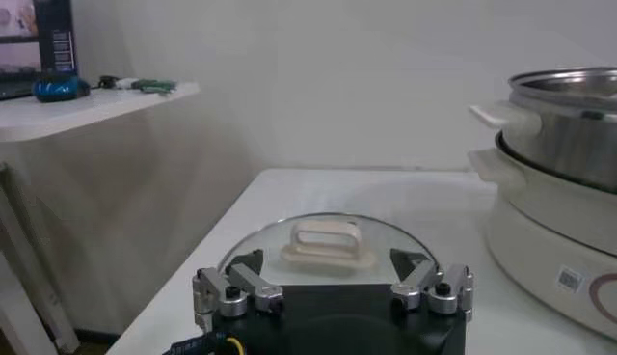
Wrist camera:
<question>What's the 3D distance the cover near 325,241 to pixel 176,170, in metres?</question>
<answer>0.57 metres</answer>
<question>Is the cover near 325,241 nearer the camera than pixel 393,44, or is it the reverse?</question>
<answer>the cover near 325,241</answer>
<question>What's the depth to pixel 595,101, in metres?</question>
<answer>0.25 metres</answer>
<question>distance from camera to pixel 25,232, in metres?</question>
<answer>1.01 metres</answer>
<question>How far away from the viewer does pixel 176,170 sit, in metres?</question>
<answer>0.81 metres</answer>
